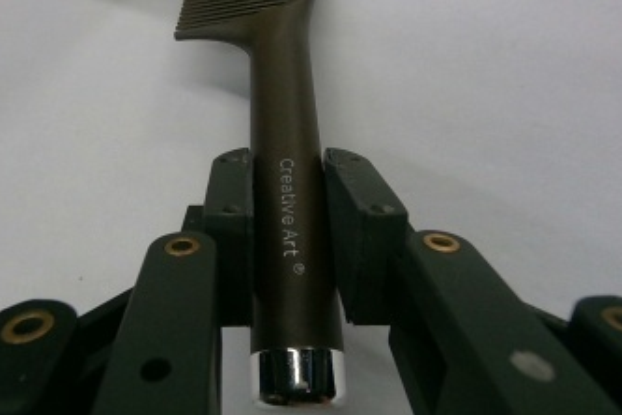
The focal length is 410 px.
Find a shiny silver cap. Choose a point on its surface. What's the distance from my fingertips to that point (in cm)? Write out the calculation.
Where the fingertips would meet: at (291, 216), depth: about 11.2 cm
Shiny silver cap: at (296, 374), depth: about 7.1 cm
Ahead = object depth - fingertip depth = 7.1 - 11.2 = -4.1 cm
Right of the fingertips: about -0.2 cm
Down from the fingertips: about 2.5 cm
Distance = sqrt(ahead^2 + right^2 + down^2) = sqrt((-4.1)^2 + (-0.2)^2 + 2.5^2) = 4.8 cm
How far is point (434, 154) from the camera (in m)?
0.13
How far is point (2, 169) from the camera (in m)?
0.16
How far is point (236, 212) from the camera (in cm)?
7.4
